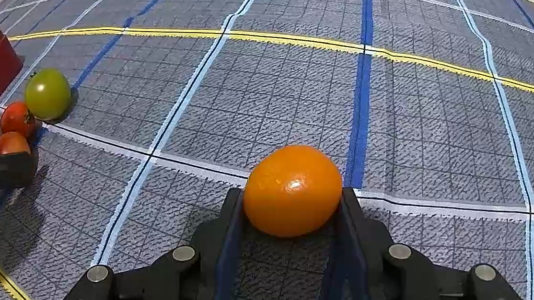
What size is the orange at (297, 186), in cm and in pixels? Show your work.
Actual size ~ 3.7 cm
Edges: (256, 228), (327, 157)
Apparent size = sqrt((327 - 256)**2 + (228 - 157)**2) = 100 px
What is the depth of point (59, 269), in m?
0.101
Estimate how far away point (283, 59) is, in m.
0.191
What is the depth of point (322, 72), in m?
0.181
